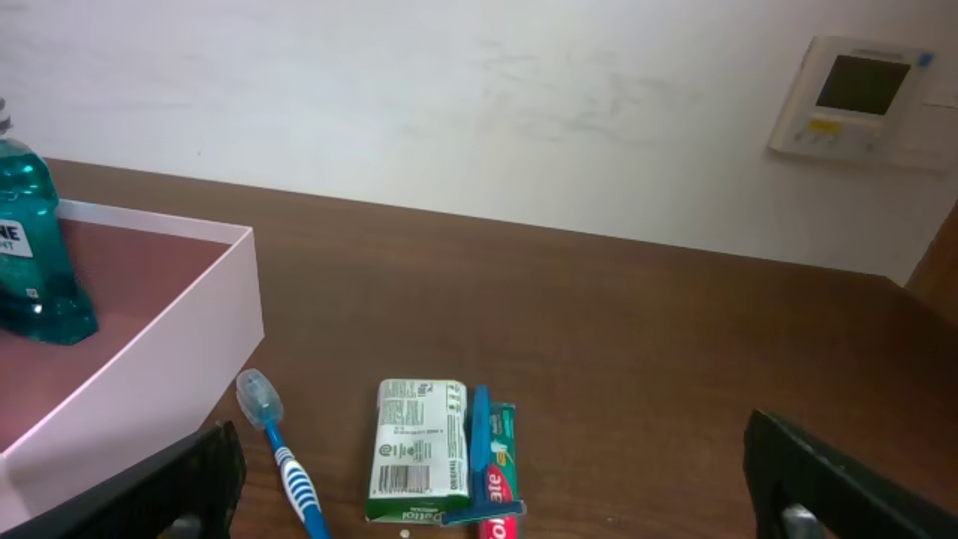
Once the image is turned upside down by a half-turn rotation, is the blue toothbrush near <258, 397> on the right or left of the toothpaste tube near <500, 464>? Answer in JSON.
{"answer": "right"}
If a spotlight sweeping sideways lit the toothpaste tube near <500, 464> first and then the blue toothbrush near <258, 397>, which way was it moving, right or left? Answer in JSON.
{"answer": "left"}
